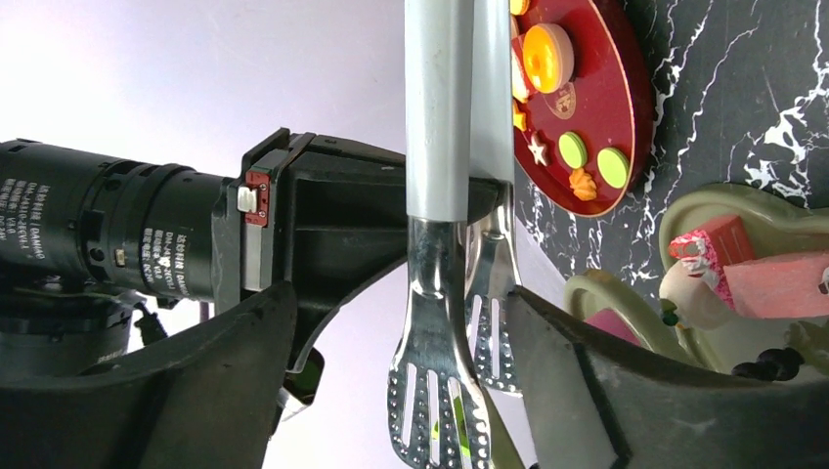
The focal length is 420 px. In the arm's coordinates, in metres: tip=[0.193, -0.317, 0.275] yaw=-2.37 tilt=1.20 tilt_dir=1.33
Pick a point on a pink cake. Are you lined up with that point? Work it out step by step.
Pink cake: pixel (712, 248)
Spot straight below the gripper: right of the picture
Offset right in the picture ≈ 0.065 m, after correcting for the viewing angle (in raw pixels, the point is left of the landing spot)
Offset up in the picture ≈ -0.167 m
Picture right, in the arm's axes = (cos(yaw), sin(yaw)) = (cos(-2.37), sin(-2.37)) = (-0.717, -0.697)
Picture up, in the arm's axes = (-sin(yaw), cos(yaw)) = (0.697, -0.717)
Move = offset right × picture right + offset up × picture up = 0.065 × (-0.717, -0.697) + (-0.167) × (0.697, -0.717) = (-0.163, 0.074) m
Target = tip + move = (0.193, -0.317) + (-0.163, 0.074) = (0.030, -0.243) m
Length of the move = √((-0.163)² + 0.074²) = 0.179 m
Lined up (within 0.02 m)? 0.179 ≥ 0.02, so no
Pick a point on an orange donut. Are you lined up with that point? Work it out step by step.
Orange donut: pixel (547, 46)
Spot straight below the gripper: right of the picture
Offset right in the picture ≈ -0.166 m
Offset up in the picture ≈ -0.224 m
Picture right, in the arm's axes = (cos(yaw), sin(yaw)) = (cos(-2.37), sin(-2.37)) = (-0.717, -0.697)
Picture up, in the arm's axes = (-sin(yaw), cos(yaw)) = (0.697, -0.717)
Move = offset right × picture right + offset up × picture up = -0.166 × (-0.717, -0.697) + (-0.224) × (0.697, -0.717) = (-0.037, 0.276) m
Target = tip + move = (0.193, -0.317) + (-0.037, 0.276) = (0.156, -0.041) m
Length of the move = √((-0.037)² + 0.276²) = 0.278 m
Lined up (within 0.02 m)? 0.278 ≥ 0.02, so no
